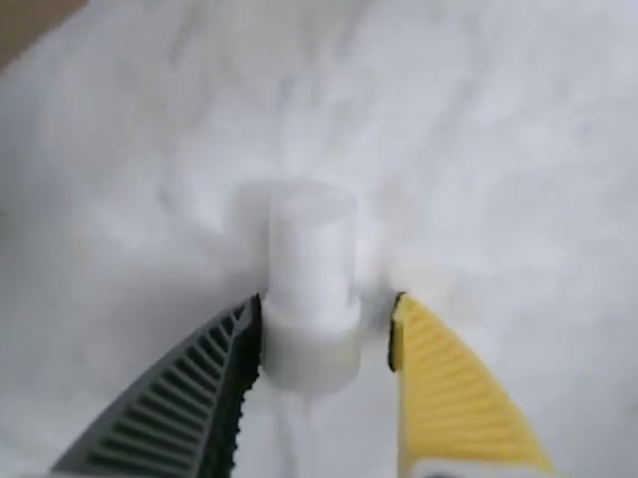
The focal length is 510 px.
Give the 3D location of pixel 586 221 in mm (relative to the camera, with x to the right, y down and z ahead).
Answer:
(60, -4, 117)

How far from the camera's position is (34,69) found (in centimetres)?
9.8

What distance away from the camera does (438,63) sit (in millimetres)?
100

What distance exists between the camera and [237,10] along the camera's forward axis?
9.5cm

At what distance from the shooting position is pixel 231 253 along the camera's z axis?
116 millimetres

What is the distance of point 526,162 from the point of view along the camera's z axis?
110 mm

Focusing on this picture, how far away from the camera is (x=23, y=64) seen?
0.320ft

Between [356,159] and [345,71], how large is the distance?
0.018 metres

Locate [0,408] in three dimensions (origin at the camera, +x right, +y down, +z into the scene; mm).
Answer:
(-85, 45, 133)

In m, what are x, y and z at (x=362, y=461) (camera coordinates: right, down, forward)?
(0.012, 0.064, 0.146)

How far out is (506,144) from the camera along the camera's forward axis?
0.108 meters

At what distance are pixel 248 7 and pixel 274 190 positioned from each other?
0.119 feet

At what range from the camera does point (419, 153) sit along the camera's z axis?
10.8 centimetres

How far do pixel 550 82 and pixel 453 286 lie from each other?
0.049 metres

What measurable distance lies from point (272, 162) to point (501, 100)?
0.048 metres

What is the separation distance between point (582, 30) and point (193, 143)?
8.0 cm

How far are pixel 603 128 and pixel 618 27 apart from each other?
0.020 meters

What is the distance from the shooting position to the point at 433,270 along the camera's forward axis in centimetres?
12.0
